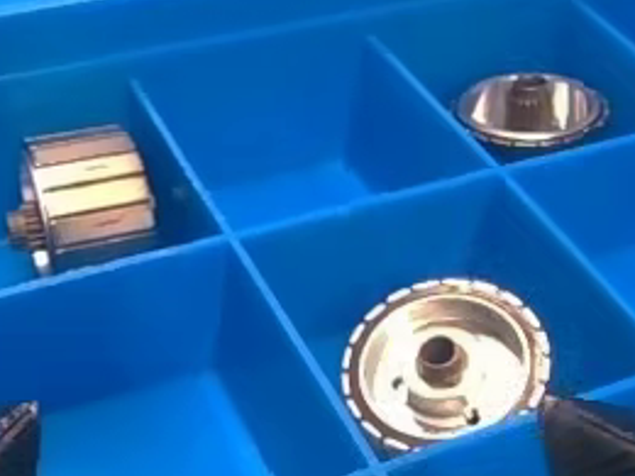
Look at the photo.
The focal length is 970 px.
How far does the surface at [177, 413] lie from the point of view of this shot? 0.178 m.
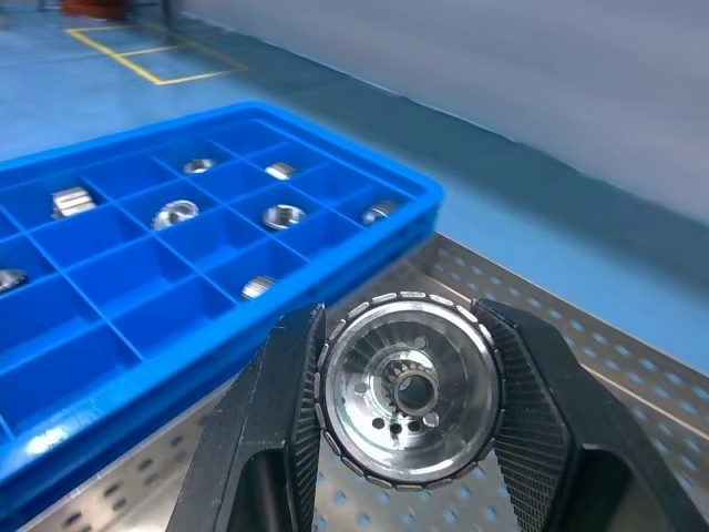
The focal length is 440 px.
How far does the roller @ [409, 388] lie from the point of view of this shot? 0.085 m.
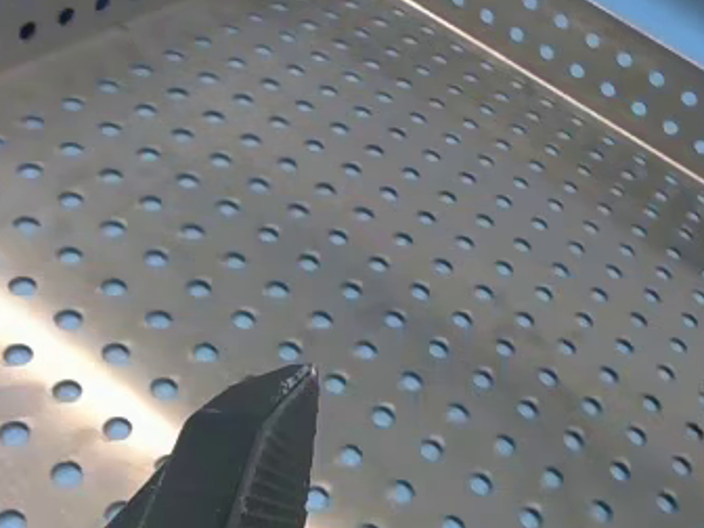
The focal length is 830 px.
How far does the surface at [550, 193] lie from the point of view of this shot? 0.336 m.
